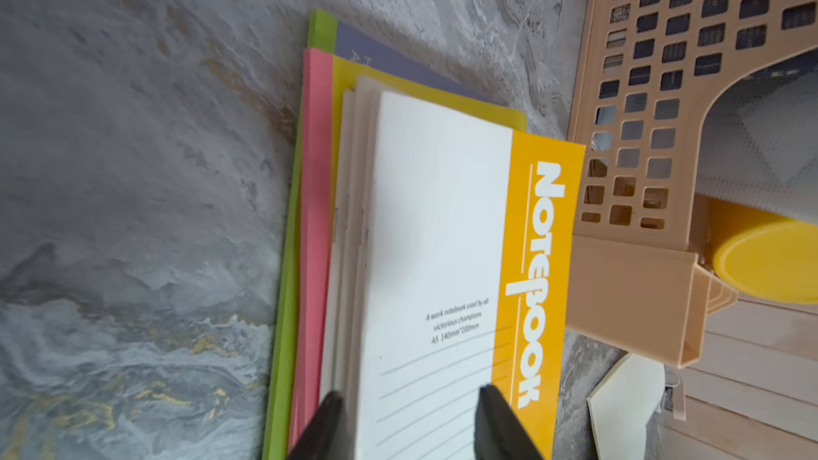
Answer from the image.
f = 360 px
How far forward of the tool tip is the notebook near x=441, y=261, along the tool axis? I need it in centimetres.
5.3 centimetres.
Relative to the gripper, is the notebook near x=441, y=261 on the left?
No.
